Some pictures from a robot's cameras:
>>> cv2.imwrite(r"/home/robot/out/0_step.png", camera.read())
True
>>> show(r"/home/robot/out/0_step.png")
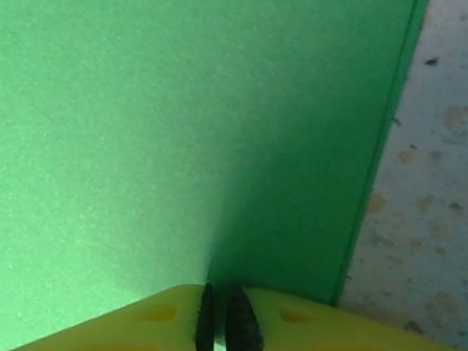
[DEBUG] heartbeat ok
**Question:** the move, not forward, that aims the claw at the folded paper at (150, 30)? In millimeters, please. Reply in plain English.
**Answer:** Slide 12 mm left and 46 mm up.

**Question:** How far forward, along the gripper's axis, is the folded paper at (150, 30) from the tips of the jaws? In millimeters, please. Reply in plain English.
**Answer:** That'd be 8 mm.

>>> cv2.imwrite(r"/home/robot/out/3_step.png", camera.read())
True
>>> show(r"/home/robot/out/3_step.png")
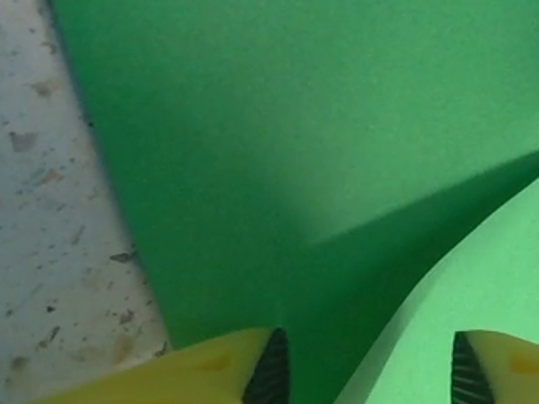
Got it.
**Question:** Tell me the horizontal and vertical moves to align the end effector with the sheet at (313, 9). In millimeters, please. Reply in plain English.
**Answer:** I'd say 9 mm left and 43 mm up.

